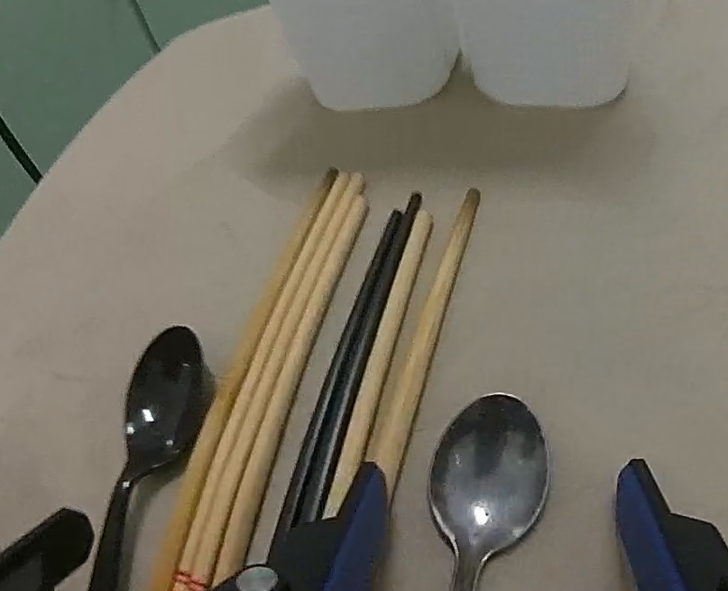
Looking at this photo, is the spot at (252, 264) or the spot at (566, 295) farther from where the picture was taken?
The spot at (252, 264) is further.
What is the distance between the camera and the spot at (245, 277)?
I'd estimate 0.20 m.
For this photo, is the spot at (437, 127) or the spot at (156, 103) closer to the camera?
Should be the spot at (437, 127).
